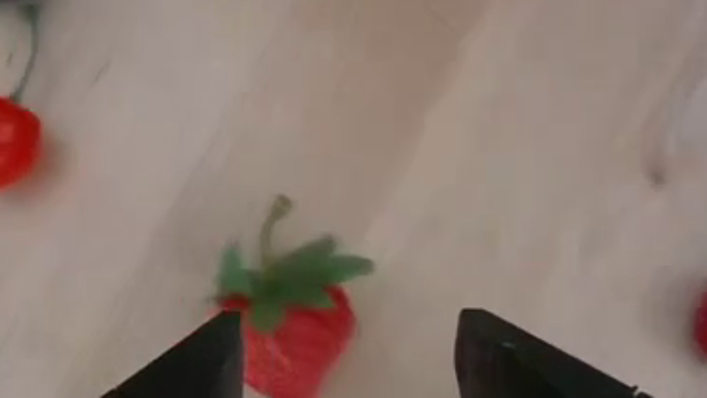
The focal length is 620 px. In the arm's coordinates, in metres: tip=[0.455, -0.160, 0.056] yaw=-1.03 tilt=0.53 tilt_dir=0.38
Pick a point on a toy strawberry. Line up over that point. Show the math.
Toy strawberry: pixel (291, 329)
Where the gripper would land: (315, 338)
Error right in the picture ≈ -0.006 m
Error up in the picture ≈ 0.002 m
Picture right, in the arm's axes = (cos(yaw), sin(yaw)) = (cos(-1.03), sin(-1.03)) = (0.515, -0.857)
Picture up, in the arm's axes = (-sin(yaw), cos(yaw)) = (0.857, 0.515)
Move = error right × picture right + error up × picture up = -0.006 × (0.515, -0.857) + 0.002 × (0.857, 0.515) = (-0.001, 0.006) m
New position = tip + move = (0.455, -0.160) + (-0.001, 0.006) = (0.454, -0.154) m
Distance to move = √((-0.001)² + 0.006²) = 0.006 m
Lined up already (within 0.02 m)? 0.006 < 0.02, so yes
